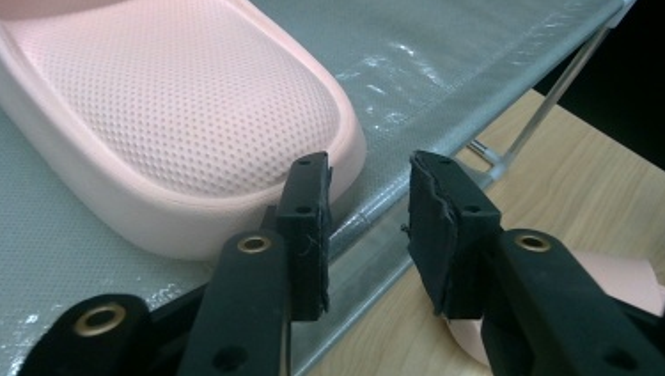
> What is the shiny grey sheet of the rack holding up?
A pale pink slipper is resting on the grey sheet.
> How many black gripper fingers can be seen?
There are two black gripper fingers.
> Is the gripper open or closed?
It is open.
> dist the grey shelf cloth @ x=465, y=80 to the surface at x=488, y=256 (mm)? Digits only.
121
